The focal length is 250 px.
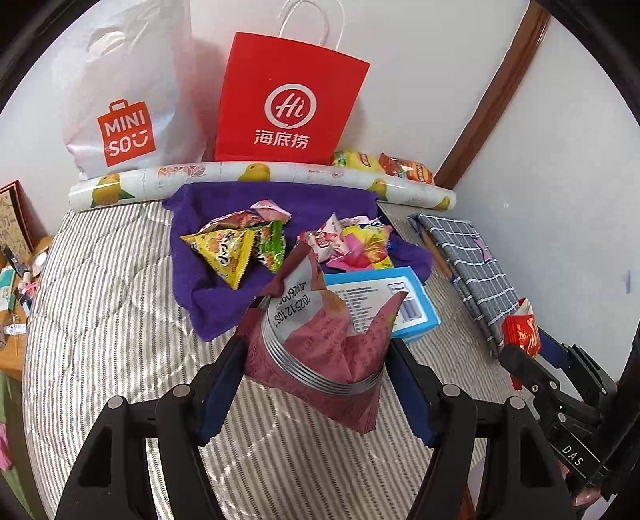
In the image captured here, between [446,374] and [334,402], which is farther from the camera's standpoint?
[446,374]

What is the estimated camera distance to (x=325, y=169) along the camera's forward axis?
0.408 metres

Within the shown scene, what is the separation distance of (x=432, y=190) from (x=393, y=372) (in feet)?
1.893

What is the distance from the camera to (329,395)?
0.087 meters

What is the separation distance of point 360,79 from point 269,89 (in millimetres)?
156

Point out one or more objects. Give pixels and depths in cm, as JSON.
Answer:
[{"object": "purple cloth tray", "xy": [208, 304], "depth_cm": 22.4}, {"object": "maroon snack packet", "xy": [320, 352], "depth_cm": 8.4}, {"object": "light blue box", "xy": [416, 304], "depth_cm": 26.9}, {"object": "striped bedspread", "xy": [120, 320], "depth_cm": 20.7}]

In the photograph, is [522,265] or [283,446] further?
[522,265]

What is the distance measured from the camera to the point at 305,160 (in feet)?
1.395

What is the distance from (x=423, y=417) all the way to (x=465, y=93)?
78.8cm

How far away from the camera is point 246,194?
362 millimetres

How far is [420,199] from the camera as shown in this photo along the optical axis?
536 millimetres

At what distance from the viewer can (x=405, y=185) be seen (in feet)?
1.627

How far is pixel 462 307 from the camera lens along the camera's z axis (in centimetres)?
39.0

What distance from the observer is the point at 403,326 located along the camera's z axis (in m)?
0.245

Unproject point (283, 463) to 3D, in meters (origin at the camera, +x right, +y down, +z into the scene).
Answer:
(-0.029, 0.171, 0.179)

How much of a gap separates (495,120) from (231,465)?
37.35 inches

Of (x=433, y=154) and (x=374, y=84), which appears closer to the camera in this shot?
(x=374, y=84)

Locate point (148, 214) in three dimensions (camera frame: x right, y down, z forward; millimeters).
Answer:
(-258, -98, 306)
